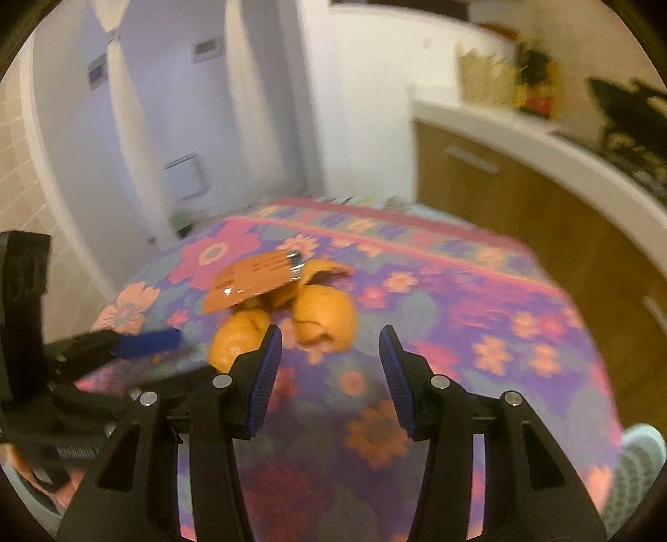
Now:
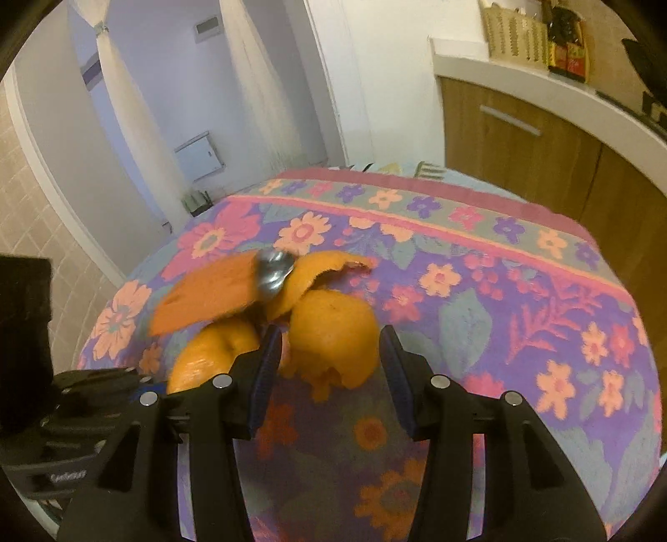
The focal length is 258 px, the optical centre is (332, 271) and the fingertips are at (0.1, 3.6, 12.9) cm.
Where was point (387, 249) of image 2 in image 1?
[362, 261]
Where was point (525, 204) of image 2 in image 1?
[472, 230]
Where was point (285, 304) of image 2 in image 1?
[286, 296]
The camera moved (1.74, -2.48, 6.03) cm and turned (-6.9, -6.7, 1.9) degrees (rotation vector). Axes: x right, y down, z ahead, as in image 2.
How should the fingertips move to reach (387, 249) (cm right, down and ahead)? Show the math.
Match in image 1: (362, 261)
Lens distortion: too large to triangulate
Estimated depth ≈ 18.6 cm
Right of the camera = (x − centre x) × depth ÷ focal length = (387 − 332) × 18.6 ÷ 258 = 4.0 cm
Down from the camera = (y − centre y) × depth ÷ focal length = (249 − 271) × 18.6 ÷ 258 = -1.6 cm
From the fingertips = (right, down, depth) − fingertips = (4.0, -1.6, 18.6) − (0.1, 3.6, 12.9) = (3.9, -5.2, 5.7) cm
If I closed now, would that point be between the fingertips? no
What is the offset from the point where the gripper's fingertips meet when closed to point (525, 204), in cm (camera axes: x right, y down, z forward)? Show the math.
Match in image 1: (472, 230)
Lens distortion: too large to triangulate
Estimated depth ≈ 17.7 cm
Right of the camera ≈ 17.3 cm
Down from the camera ≈ -6.0 cm
From the fingertips = (right, down, depth) − fingertips = (17.3, -6.0, 17.7) − (0.1, 3.6, 12.9) = (17.2, -9.6, 4.8) cm
If I closed now, would that point be between the fingertips? no
